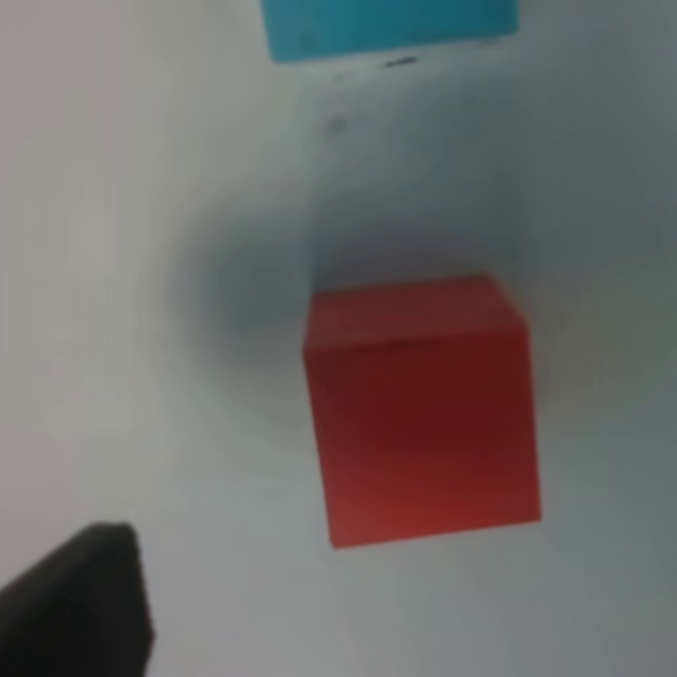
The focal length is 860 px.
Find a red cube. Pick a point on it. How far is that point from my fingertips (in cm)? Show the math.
Where the fingertips would meet: pixel (449, 553), depth ≈ 12.0 cm
Red cube: pixel (422, 409), depth ≈ 15.4 cm
Ahead = object depth - fingertip depth = 15.4 - 12.0 = 3.4 cm
Right of the fingertips ≈ -0.4 cm
Down from the fingertips ≈ -1.7 cm
Distance = √(ahead² + right² + down²) = √(3.4² + (-0.4)² + (-1.7)²) = 3.8 cm
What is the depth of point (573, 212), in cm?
18.9
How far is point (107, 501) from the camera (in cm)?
19.6
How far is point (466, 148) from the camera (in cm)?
18.4
